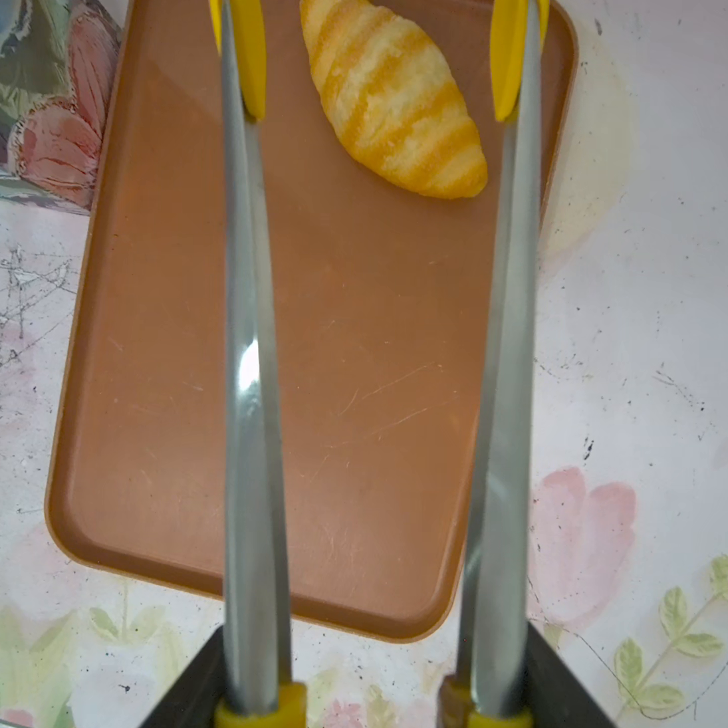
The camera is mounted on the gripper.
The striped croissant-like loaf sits 9.3 in from the gripper's fingertips.
